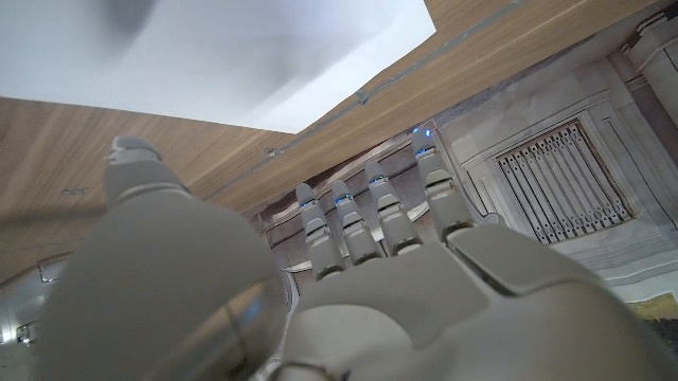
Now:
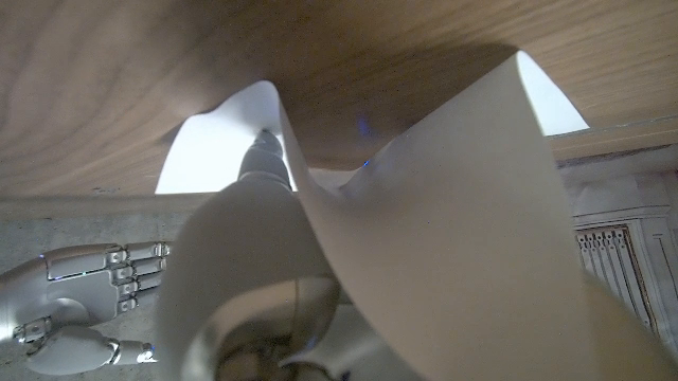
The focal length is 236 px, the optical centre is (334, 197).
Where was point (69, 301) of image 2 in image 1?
hidden
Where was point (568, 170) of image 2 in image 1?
[515, 86]
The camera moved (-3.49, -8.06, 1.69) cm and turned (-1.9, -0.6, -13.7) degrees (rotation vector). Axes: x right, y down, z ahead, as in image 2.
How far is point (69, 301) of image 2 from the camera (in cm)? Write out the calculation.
In image 1: hidden, so can't triangulate
Estimated depth ~ 26.0 cm
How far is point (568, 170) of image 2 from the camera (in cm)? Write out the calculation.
In image 1: (515, 86)
Lens distortion: small, but non-square pixels can throw off triangulation
Estimated depth ~ 44.2 cm
